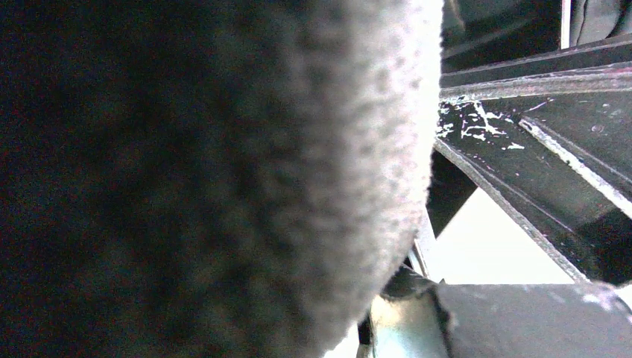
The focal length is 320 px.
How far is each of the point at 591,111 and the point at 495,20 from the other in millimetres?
87

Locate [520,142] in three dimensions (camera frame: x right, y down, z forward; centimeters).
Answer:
(6.1, -1.1, 9.7)

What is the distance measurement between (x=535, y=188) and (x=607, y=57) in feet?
0.139

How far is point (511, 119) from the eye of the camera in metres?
0.096

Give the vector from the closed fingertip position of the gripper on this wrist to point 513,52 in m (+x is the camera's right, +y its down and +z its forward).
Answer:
(0.092, -0.080, 0.003)

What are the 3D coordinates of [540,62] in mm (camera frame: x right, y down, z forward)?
(71, -38, 104)

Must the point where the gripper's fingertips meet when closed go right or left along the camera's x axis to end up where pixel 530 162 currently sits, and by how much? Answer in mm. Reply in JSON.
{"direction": "right", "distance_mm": 64}

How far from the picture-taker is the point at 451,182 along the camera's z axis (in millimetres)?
227

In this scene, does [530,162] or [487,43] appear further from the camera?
[487,43]

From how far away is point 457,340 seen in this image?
38 mm

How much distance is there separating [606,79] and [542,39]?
80 mm

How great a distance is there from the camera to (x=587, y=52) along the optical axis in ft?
0.319

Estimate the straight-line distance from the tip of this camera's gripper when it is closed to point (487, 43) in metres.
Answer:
0.119

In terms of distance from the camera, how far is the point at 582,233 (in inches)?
3.79

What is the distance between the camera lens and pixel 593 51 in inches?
3.80

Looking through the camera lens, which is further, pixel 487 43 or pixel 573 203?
pixel 487 43

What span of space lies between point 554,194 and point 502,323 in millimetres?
86

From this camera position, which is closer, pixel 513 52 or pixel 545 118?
pixel 545 118

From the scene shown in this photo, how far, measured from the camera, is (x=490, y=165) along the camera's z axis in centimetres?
10.6

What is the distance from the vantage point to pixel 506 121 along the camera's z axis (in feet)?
0.319

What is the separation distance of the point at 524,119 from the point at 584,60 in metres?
0.026

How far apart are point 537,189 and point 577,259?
0.074ft

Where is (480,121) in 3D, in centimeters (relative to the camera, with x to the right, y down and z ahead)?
(5.1, -1.8, 10.2)

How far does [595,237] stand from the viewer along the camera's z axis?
95 mm
